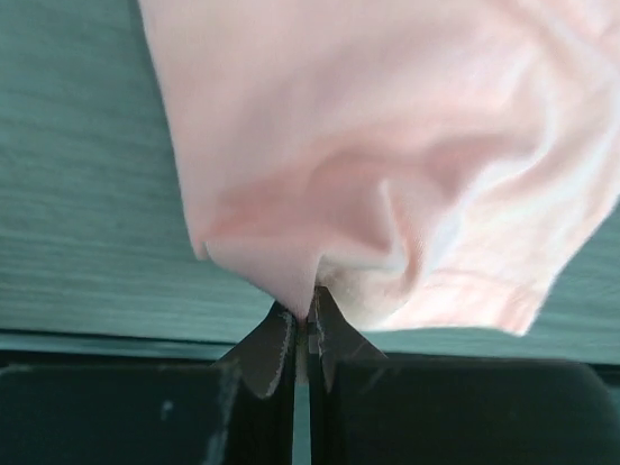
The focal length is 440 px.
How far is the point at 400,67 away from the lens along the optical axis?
0.444ft

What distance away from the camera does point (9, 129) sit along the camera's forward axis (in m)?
0.119

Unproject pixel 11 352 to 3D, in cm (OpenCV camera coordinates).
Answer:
(-10.5, 4.2, 15.3)

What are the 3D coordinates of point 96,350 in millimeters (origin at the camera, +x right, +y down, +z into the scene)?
(-78, 43, 160)

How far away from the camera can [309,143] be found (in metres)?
0.138

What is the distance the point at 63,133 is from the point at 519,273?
18.0cm

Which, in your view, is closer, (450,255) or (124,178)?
(124,178)

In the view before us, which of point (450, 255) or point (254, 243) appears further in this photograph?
point (450, 255)

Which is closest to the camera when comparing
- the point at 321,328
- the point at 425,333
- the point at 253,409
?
the point at 253,409

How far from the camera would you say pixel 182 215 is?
143mm

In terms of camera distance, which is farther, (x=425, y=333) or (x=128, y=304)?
(x=425, y=333)

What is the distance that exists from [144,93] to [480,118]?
0.108m

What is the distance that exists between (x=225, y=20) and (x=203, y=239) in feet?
0.211

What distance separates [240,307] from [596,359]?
0.217m

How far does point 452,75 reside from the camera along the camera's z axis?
0.141 meters

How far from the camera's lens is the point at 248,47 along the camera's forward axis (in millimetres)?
123

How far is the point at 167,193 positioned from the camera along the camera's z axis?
138mm

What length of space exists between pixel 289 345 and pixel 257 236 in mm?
52

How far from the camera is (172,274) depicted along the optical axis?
15.2 centimetres

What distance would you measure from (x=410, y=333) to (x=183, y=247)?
0.109 m

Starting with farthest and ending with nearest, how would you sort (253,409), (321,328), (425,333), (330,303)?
(425,333) → (330,303) → (321,328) → (253,409)

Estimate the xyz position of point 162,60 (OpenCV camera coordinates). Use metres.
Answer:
(-0.039, -0.046, 0.119)

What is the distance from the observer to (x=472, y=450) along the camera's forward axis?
0.030 m
